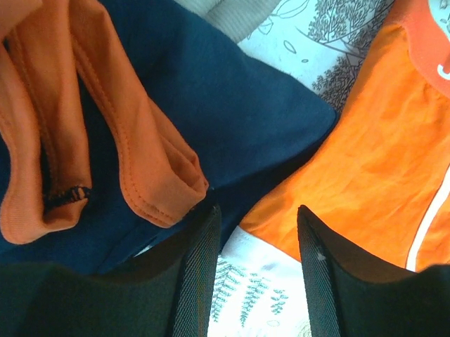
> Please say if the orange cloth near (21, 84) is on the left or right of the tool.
left
